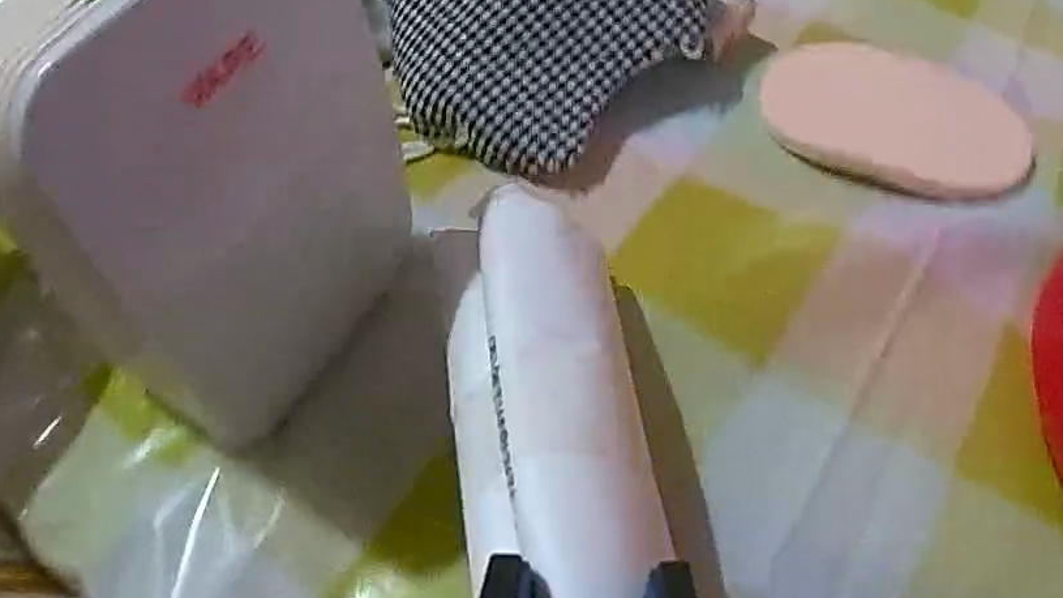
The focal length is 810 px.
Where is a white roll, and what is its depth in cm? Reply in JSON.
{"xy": [554, 469], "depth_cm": 13.4}
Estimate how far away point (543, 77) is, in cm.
23.5
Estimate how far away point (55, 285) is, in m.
0.148
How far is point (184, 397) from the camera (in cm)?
17.1
